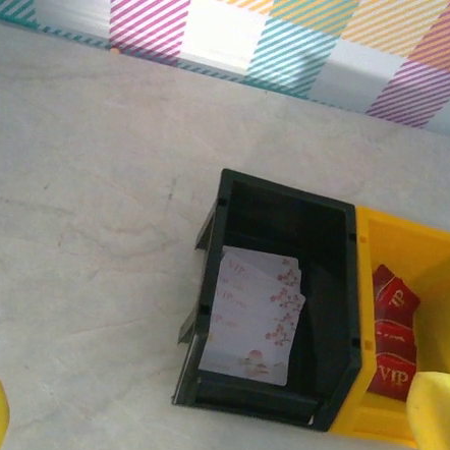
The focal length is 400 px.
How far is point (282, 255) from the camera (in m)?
0.40
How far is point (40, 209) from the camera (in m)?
0.36
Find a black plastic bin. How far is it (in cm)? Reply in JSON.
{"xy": [257, 214], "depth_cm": 35.7}
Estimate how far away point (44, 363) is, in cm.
30.2
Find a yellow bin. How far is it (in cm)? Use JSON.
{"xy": [438, 262], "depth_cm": 37.0}
